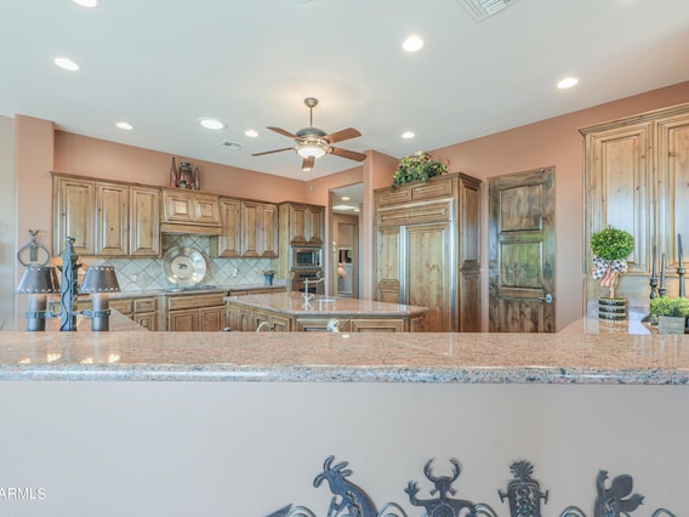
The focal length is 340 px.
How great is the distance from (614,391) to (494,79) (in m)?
2.92

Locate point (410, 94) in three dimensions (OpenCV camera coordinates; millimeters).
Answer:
(614, -1523, 3144)

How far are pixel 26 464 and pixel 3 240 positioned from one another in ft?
13.5

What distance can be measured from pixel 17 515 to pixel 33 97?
3916 millimetres

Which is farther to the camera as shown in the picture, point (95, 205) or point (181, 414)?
point (95, 205)

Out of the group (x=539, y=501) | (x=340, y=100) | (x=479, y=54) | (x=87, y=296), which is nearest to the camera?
(x=539, y=501)

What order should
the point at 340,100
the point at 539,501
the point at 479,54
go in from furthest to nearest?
the point at 340,100 → the point at 479,54 → the point at 539,501

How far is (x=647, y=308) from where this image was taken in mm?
2394

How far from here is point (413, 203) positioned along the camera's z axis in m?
4.32

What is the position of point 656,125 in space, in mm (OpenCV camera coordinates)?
(2167, -921, 2339)

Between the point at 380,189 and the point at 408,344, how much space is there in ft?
13.2

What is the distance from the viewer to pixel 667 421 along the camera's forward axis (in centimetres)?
70

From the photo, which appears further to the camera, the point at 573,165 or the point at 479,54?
the point at 573,165

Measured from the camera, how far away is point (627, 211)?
2451mm

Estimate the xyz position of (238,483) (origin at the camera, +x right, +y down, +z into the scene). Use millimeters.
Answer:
(-234, 496, 751)

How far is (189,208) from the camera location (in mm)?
4841

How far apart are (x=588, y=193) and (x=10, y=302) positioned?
18.5ft

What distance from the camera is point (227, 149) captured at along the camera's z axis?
4763mm

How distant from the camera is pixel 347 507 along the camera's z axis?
0.75 metres

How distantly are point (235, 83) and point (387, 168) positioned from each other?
8.54 ft

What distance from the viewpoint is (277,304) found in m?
3.68

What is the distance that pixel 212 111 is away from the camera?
11.6 ft

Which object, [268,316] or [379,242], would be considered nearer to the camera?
[268,316]
